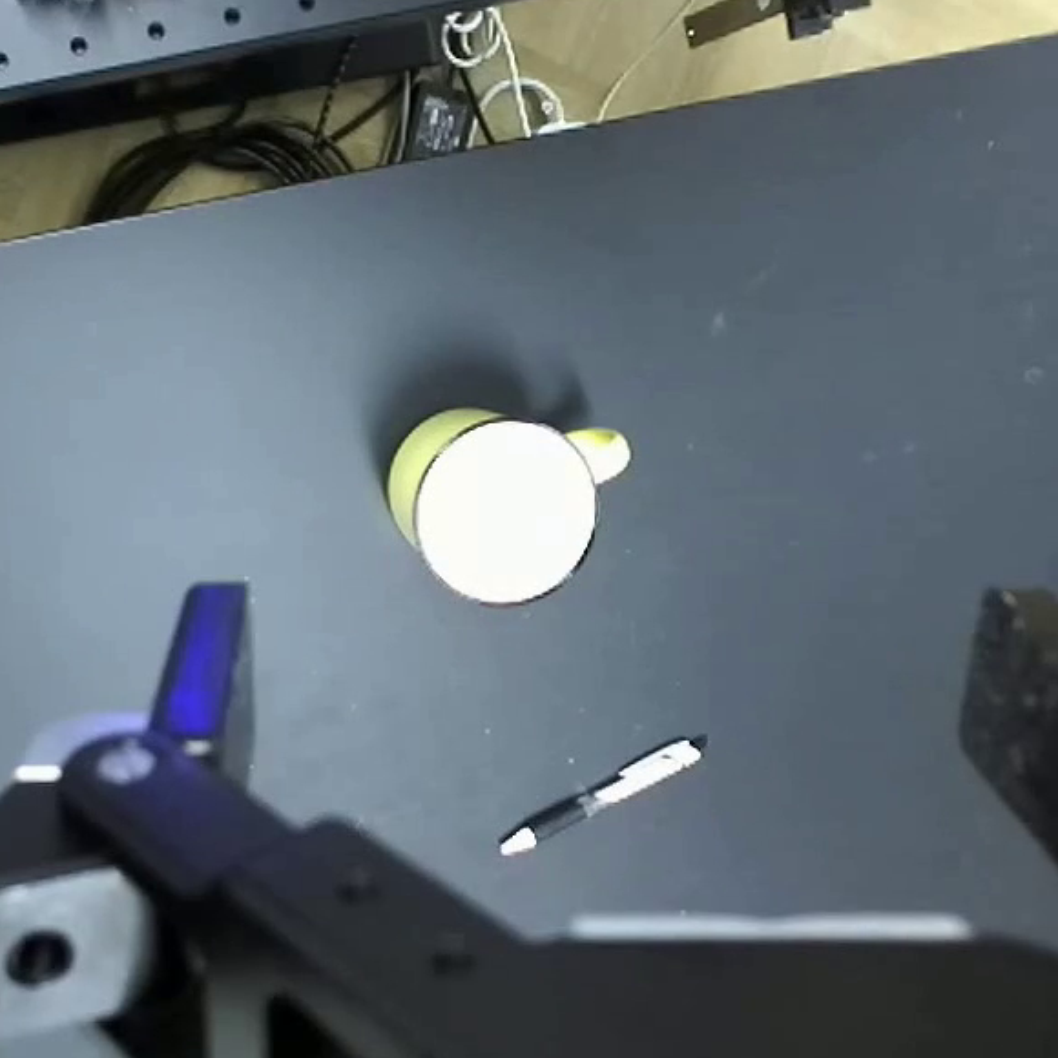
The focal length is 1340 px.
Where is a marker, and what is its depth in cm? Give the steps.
Pixel: (674, 757)
Edge pixels: (499, 847), (707, 739)
Span in the image = √((707 - 499)² + (847 - 739)²) = 234 px
Actual span ≈ 14.1 cm
Depth = focal length · actual span / span in the image = 1340 · 14.1 / 234 = 80.7 cm
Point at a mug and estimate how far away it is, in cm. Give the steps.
Pixel: (495, 478)
Edge pixels: (487, 603), (516, 417)
Span in the image = √((516 - 487)² + (603 - 417)²) = 188 px
Actual span ≈ 9.4 cm
Depth = focal length · actual span / span in the image = 1340 · 9.4 / 188 = 67.0 cm
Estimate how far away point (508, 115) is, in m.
1.502
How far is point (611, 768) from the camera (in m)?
0.798
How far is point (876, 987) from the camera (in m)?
0.091
